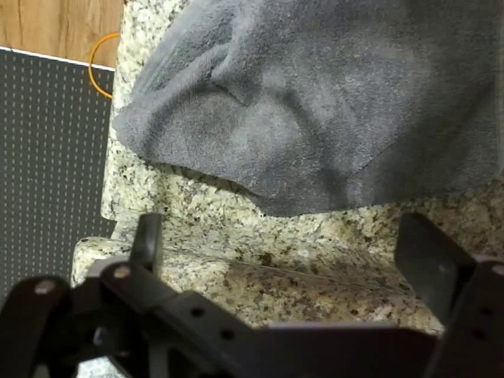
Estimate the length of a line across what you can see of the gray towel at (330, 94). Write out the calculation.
Physical span ~ 38.2 cm
Edge pixels: (132, 94), (503, 94)
Span in pixels = 503 - 132 = 371 px
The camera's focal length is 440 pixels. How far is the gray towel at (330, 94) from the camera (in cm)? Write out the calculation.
Distance from the camera = focal length * physical span / span in pixels = 440 * 38.2 / 371 = 45.3 cm
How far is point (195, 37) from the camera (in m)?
0.424
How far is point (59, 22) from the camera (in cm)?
124.3
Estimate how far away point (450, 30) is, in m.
0.418
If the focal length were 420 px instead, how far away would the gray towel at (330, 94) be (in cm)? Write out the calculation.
Distance from the camera = focal length * physical span / span in pixels = 420 * 38.2 / 371 = 43.2 cm
